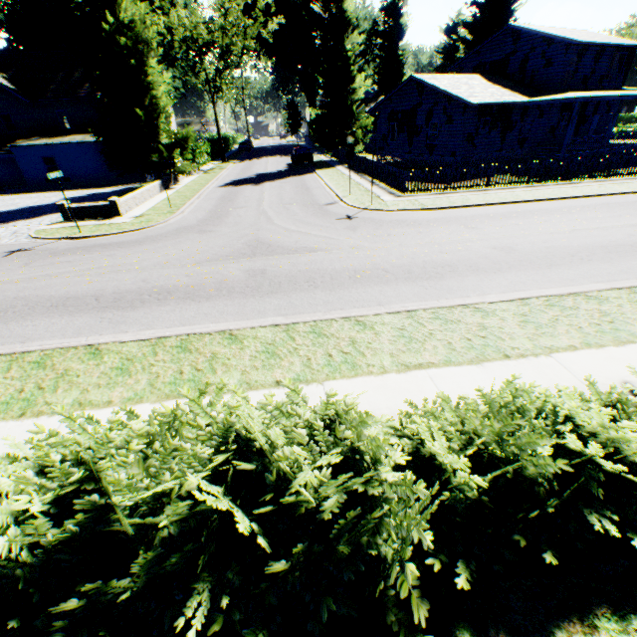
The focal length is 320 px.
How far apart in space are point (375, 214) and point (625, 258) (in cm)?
893

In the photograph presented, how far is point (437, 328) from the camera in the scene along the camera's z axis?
21.1 ft

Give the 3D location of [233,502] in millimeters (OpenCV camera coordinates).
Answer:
(-736, 1588, 2754)

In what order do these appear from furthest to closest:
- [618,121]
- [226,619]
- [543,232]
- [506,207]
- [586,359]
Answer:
[618,121], [506,207], [543,232], [586,359], [226,619]

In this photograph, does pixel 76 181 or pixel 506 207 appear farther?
pixel 76 181

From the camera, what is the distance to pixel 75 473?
2.91 m

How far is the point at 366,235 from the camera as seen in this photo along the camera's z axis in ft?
40.0

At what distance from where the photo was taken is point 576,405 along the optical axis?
3.46 metres

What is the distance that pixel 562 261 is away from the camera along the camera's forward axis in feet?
30.3

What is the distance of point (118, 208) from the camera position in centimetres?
1652

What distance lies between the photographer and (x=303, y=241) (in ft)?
39.3

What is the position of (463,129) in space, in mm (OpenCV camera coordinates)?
(10721, -13963, 23578)

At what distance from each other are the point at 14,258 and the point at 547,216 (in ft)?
69.1

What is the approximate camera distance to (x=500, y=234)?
11.5 meters

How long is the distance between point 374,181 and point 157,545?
23391mm

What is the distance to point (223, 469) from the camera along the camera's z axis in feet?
9.78

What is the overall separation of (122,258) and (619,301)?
14.4m

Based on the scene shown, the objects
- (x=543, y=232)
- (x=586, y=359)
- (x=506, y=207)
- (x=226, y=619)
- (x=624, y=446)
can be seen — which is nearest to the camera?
(x=226, y=619)

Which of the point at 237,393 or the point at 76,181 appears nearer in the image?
the point at 237,393

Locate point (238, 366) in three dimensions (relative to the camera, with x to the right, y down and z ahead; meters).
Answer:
(-1.44, 0.87, 5.72)

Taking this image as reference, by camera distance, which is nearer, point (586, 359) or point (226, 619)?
point (226, 619)

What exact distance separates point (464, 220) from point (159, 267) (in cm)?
1193

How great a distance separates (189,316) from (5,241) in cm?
1287
